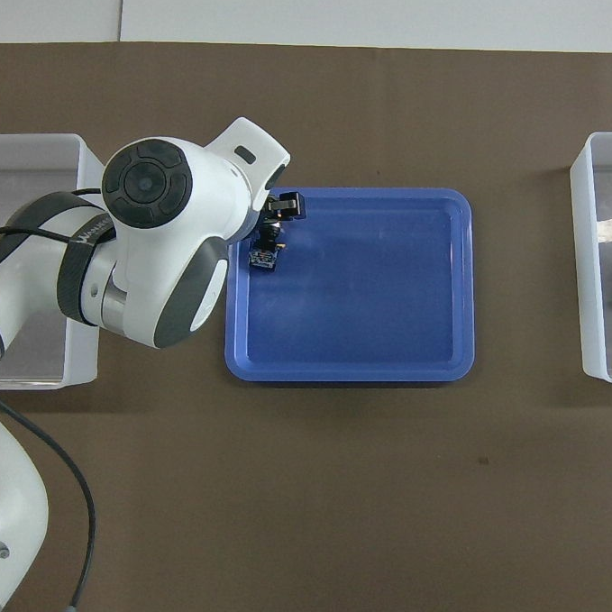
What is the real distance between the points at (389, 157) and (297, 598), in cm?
62.2
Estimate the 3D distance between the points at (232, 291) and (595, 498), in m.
0.57
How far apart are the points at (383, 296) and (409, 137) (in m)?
0.24
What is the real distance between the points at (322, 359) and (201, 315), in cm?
32.1
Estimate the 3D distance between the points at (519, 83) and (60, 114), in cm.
68.3
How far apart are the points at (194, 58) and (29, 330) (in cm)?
45.9
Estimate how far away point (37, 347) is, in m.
0.86
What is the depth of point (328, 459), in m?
0.85
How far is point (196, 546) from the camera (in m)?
0.83
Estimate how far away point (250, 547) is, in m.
0.83
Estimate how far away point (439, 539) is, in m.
0.84
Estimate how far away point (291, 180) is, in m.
0.90
